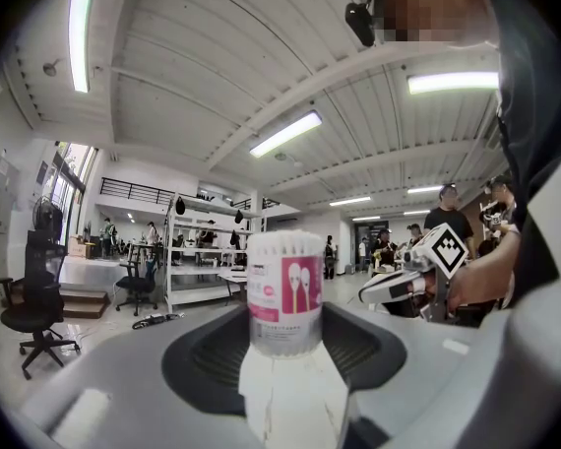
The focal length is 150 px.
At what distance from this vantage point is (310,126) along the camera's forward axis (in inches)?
63.24

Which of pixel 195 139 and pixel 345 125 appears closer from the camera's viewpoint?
pixel 345 125

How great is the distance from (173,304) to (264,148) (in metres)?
3.00

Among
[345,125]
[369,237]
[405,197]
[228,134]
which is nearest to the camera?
[345,125]

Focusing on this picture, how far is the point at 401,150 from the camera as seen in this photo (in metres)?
2.11

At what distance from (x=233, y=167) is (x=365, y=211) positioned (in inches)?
211.38

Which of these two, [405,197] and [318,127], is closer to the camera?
[318,127]

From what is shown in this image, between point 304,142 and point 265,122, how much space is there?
87.9 centimetres

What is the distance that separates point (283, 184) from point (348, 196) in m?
2.38

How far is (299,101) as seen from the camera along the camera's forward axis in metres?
1.47

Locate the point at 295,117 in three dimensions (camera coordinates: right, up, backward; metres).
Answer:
(0.212, 1.521, -1.861)

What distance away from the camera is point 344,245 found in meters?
5.79

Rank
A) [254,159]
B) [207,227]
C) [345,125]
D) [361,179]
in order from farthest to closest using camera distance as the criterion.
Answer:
1. [361,179]
2. [254,159]
3. [207,227]
4. [345,125]

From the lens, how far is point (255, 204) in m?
3.90

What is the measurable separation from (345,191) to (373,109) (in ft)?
9.87

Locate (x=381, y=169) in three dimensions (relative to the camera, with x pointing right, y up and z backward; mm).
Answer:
(2315, 1291, -2947)

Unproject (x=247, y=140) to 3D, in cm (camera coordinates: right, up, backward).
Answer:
(-57.4, 148.0, -239.3)

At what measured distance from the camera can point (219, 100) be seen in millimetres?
1588

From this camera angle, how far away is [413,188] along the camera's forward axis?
2874 millimetres

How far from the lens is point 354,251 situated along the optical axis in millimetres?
6190

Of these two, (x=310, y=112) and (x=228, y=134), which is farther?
(x=228, y=134)

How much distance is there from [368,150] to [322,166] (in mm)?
1062

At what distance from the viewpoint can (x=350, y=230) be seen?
6.25m
